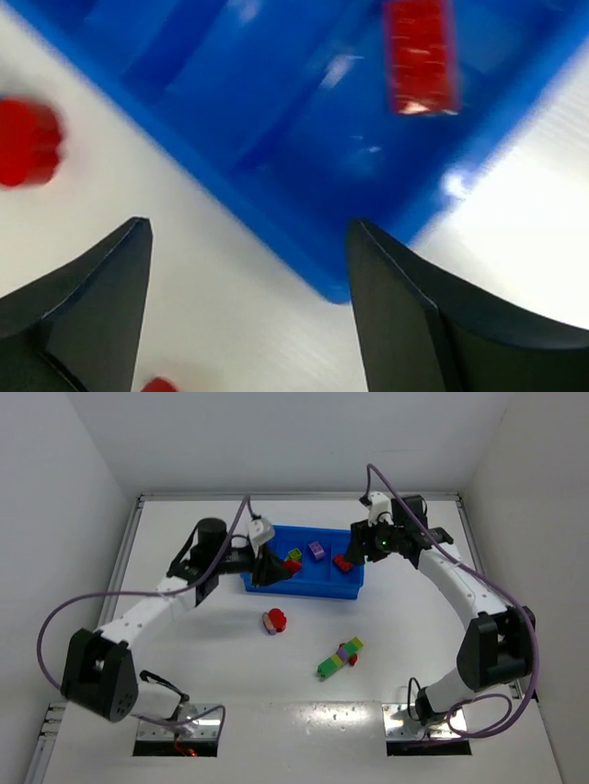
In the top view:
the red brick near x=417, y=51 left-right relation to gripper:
right
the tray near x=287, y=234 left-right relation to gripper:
right
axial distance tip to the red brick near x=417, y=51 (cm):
14.7
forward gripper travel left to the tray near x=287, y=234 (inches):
2.1
